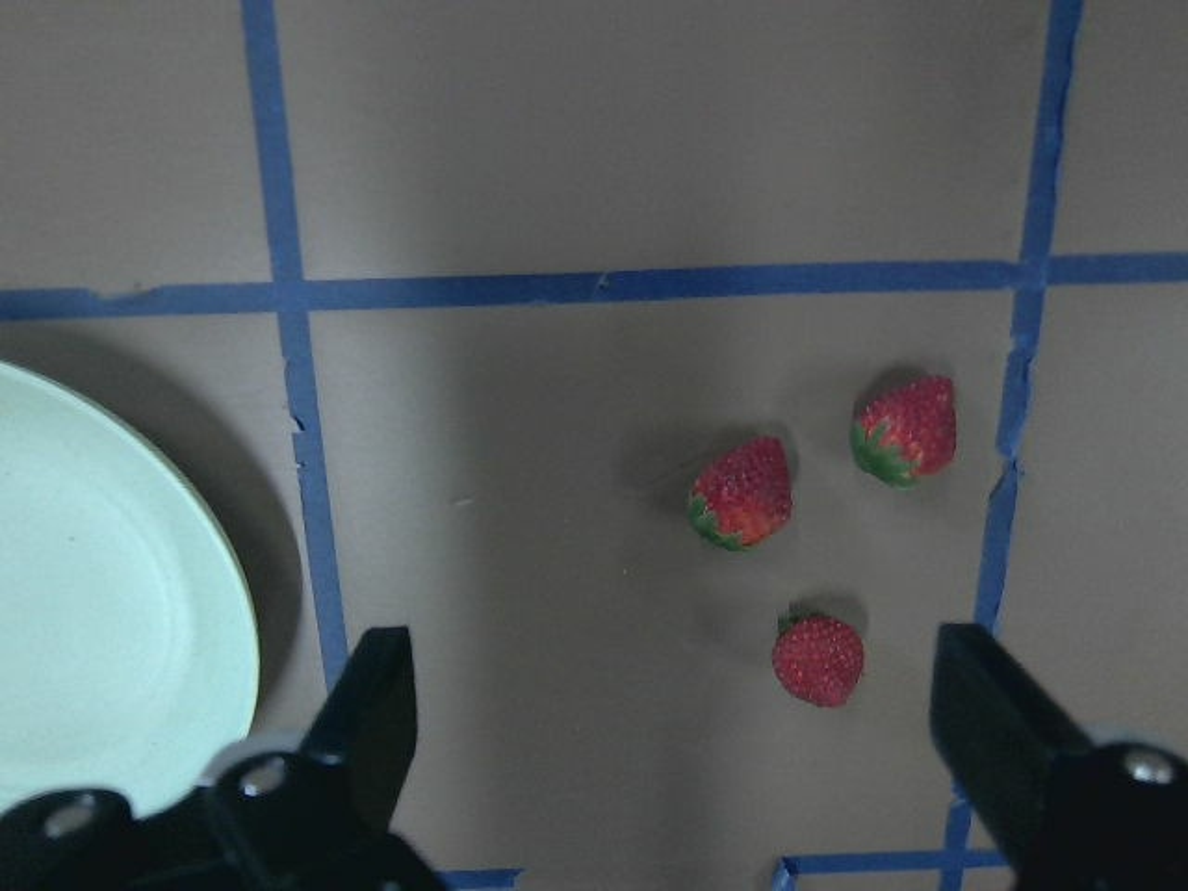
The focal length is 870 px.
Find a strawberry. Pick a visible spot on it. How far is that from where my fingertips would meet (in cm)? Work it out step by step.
Where the fingertips would meet: pixel (670, 654), depth ≈ 15.9 cm
Strawberry: pixel (739, 500), depth ≈ 27.1 cm
Ahead = object depth − fingertip depth = 27.1 − 15.9 = 11.2 cm
Right of the fingertips ≈ 3.0 cm
Down from the fingertips ≈ -2.1 cm
Straight-line distance = √(ahead² + right² + down²) = √(11.2² + 3.0² + (-2.1)²) = 11.8 cm
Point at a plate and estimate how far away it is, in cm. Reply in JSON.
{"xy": [130, 648], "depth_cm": 30.3}
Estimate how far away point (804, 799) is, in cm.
33.8
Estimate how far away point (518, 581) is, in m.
0.308
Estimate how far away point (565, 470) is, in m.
0.296
